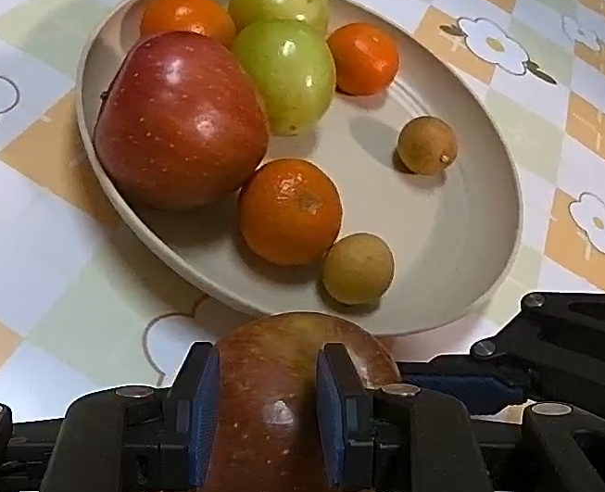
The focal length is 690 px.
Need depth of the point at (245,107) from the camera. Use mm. 228 mm from the camera.
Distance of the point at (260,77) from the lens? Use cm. Roughly 26.3 cm.
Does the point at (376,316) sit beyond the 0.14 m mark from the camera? Yes
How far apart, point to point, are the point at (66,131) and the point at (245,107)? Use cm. It comes to 8.2 cm.
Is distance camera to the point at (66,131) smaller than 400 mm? Yes
